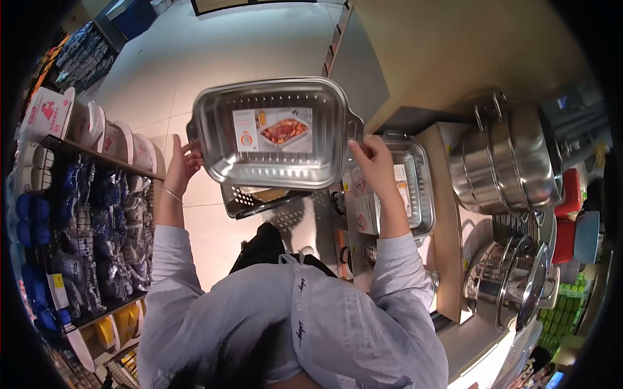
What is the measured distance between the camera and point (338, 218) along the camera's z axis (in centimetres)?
139.8

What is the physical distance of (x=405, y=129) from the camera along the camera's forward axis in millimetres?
571

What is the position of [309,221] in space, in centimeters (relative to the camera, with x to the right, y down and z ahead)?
(-2.5, 16.8, 139.2)

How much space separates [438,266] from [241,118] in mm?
789

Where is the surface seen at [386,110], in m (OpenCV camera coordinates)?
(0.204, -0.240, 0.489)

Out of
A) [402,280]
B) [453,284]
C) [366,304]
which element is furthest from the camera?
[453,284]

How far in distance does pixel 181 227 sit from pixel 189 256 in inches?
2.49

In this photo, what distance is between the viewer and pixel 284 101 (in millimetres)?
370

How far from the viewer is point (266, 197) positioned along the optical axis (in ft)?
3.91

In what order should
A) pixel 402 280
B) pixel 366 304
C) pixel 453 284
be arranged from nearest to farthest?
pixel 366 304, pixel 402 280, pixel 453 284

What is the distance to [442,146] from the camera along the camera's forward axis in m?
0.52

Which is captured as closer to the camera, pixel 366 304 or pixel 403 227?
pixel 366 304

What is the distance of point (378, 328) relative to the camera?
0.762 ft

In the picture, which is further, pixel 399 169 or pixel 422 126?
pixel 399 169

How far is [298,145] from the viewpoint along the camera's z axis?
42.6 cm

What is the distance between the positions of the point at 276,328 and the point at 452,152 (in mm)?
615

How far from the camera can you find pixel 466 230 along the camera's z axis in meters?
0.49

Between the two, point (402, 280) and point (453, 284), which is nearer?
point (402, 280)

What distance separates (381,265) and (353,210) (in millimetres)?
615

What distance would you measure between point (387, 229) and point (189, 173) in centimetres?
42.3

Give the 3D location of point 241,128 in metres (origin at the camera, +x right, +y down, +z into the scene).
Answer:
(-0.162, -0.157, 0.417)

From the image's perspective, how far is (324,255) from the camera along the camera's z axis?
54.17 inches

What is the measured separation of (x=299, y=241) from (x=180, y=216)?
42.46 inches
